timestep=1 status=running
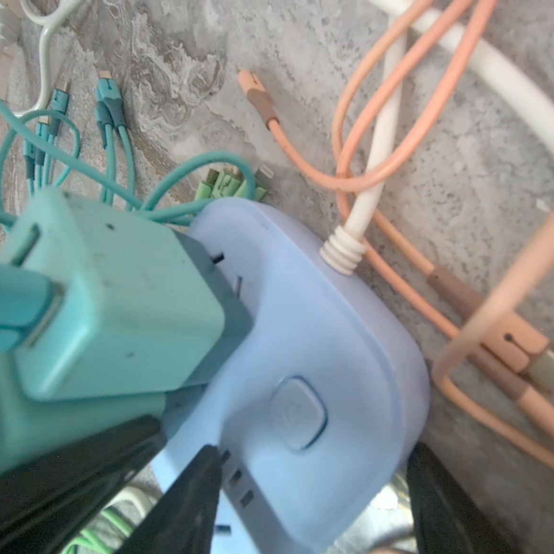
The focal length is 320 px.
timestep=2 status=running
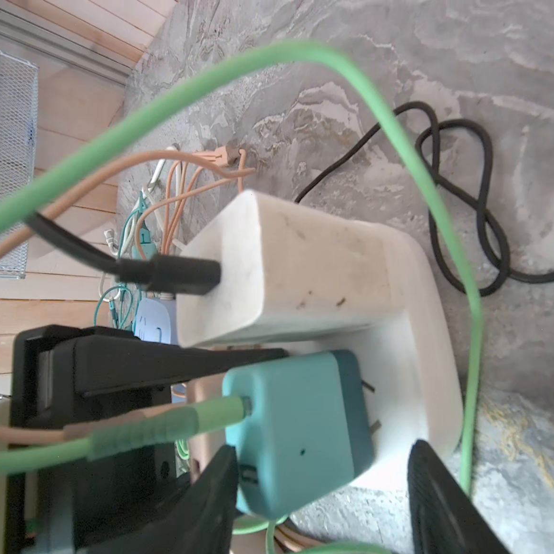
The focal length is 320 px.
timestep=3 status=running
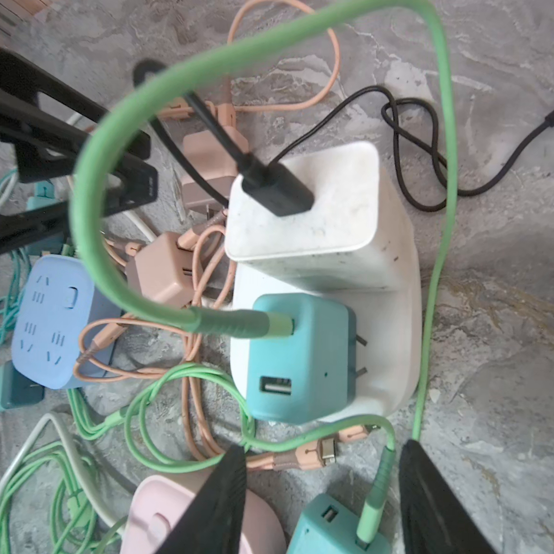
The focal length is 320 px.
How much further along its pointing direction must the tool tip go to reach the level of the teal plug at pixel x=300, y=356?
1.9 cm

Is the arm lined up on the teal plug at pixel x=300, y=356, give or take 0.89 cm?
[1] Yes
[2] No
2

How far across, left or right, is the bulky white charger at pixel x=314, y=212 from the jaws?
Right 0.1 cm

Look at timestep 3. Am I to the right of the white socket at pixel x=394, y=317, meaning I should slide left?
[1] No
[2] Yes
1

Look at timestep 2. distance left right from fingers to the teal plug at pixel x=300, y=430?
Left 0.4 cm

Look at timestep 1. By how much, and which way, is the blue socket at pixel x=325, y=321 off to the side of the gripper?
Right 0.4 cm

